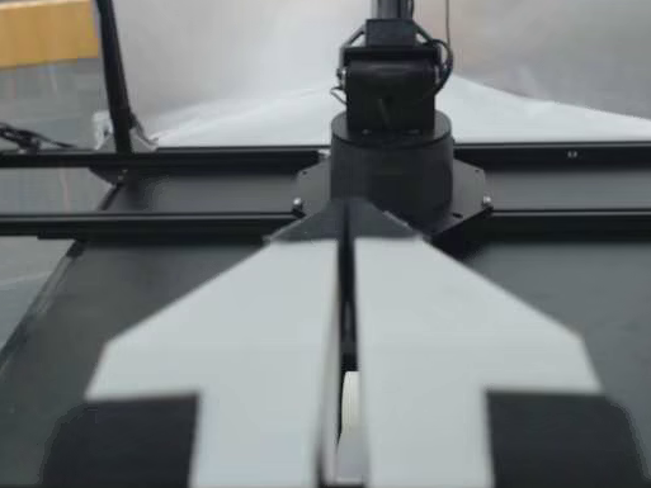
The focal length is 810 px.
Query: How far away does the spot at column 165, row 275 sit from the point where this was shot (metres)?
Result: About 0.69 m.
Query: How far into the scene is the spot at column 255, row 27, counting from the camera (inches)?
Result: It's roughly 43 in from the lens.
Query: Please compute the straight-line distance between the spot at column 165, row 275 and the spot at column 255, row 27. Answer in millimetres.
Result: Best guess: 519 mm.
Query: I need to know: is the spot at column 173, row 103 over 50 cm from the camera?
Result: Yep
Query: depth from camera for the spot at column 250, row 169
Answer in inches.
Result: Its depth is about 35 in.
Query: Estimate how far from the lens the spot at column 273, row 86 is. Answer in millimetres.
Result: The depth is 1144 mm.
